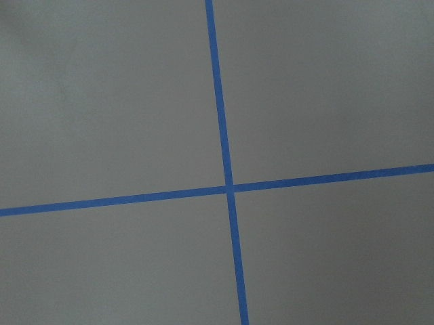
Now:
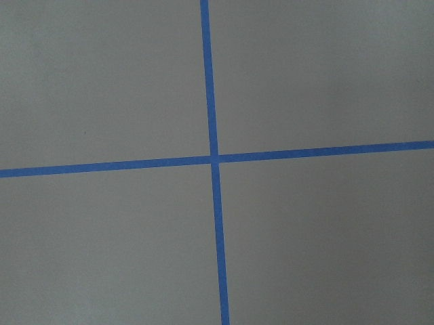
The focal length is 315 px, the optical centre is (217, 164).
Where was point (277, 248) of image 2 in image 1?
[295, 274]
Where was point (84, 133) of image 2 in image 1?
[107, 169]
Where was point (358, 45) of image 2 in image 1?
[362, 75]
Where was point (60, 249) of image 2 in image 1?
[86, 280]
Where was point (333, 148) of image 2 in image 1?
[345, 174]
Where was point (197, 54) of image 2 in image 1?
[210, 91]
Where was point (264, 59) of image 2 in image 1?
[272, 92]
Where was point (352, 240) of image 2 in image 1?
[370, 264]
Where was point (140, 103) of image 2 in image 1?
[158, 139]
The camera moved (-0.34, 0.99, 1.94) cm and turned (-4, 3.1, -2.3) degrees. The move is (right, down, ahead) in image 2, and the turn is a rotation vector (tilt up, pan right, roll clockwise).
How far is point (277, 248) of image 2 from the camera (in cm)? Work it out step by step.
In image 1: (295, 274)
Lens distortion: small
Corrected for the turn = (295, 274) rotated by (4, -3.1, 2.3) degrees = (272, 251)
Disparity in x = 272 - 277 = -5 px, too small to triangulate
Depth by eye: about 38.9 cm
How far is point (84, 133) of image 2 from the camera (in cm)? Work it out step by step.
In image 1: (107, 169)
Lens distortion: small
Corrected for the turn = (107, 169) rotated by (4, -3.1, 2.3) degrees = (88, 142)
Disparity in y = 142 - 133 = 9 px, too small to triangulate
Depth by eye: about 39.4 cm
